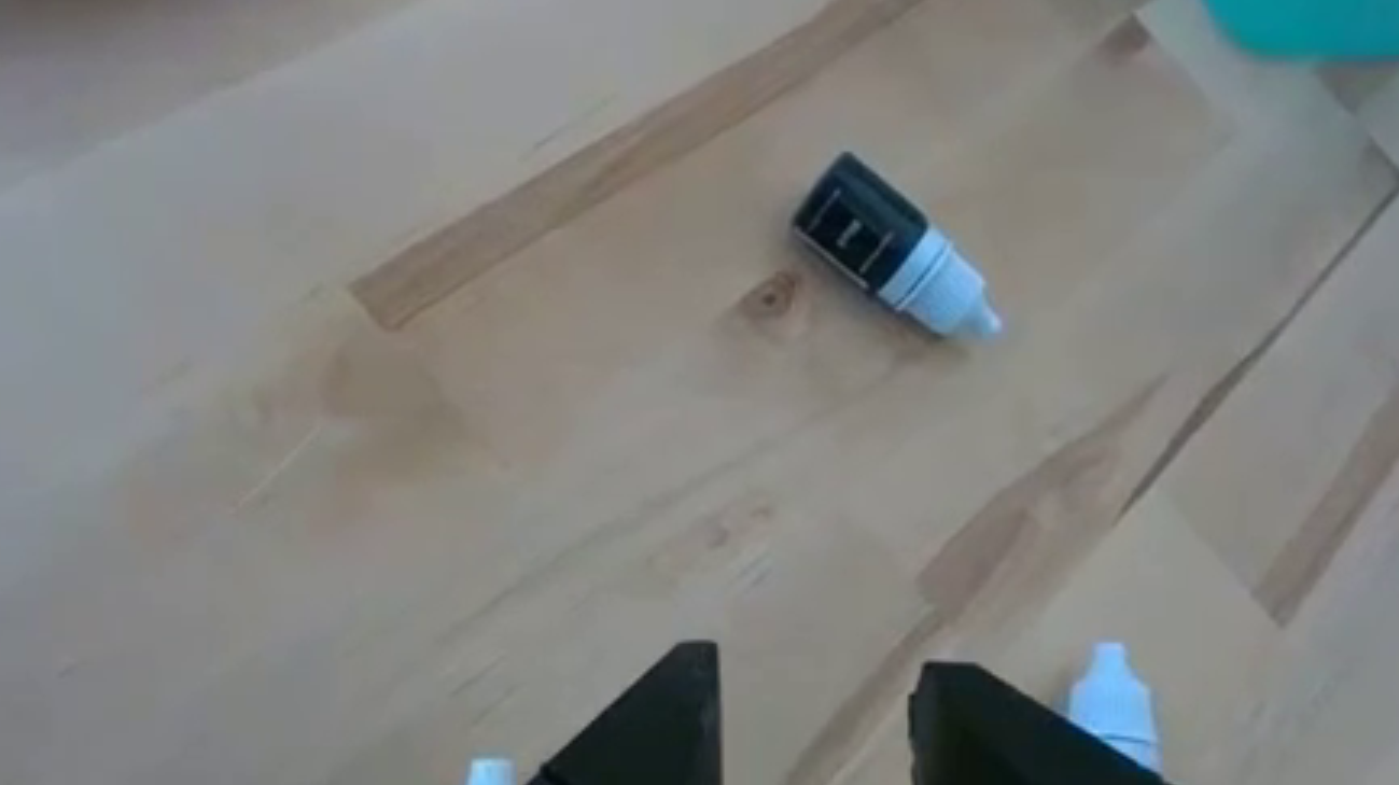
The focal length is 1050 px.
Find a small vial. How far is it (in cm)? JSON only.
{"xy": [864, 227], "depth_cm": 21.1}
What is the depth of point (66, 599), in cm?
15.6
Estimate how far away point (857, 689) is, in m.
0.194
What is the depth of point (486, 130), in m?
0.207
